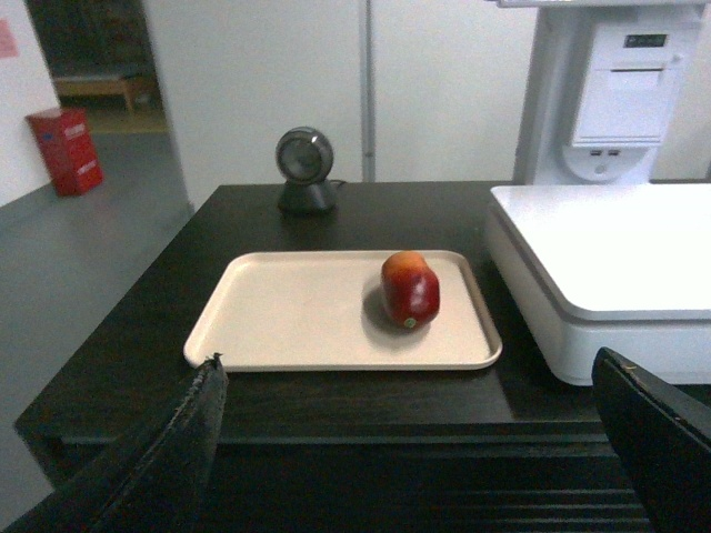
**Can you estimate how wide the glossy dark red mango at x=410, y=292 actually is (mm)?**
About 57 millimeters.

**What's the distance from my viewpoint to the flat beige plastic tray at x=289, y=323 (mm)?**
About 475 millimeters.

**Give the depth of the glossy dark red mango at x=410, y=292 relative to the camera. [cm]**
About 43.2 centimeters.

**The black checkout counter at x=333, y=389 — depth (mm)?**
About 396 millimeters.

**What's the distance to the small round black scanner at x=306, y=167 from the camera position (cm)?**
About 71.4 centimeters.

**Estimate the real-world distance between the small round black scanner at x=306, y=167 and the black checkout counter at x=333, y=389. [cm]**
About 42.6 centimeters.

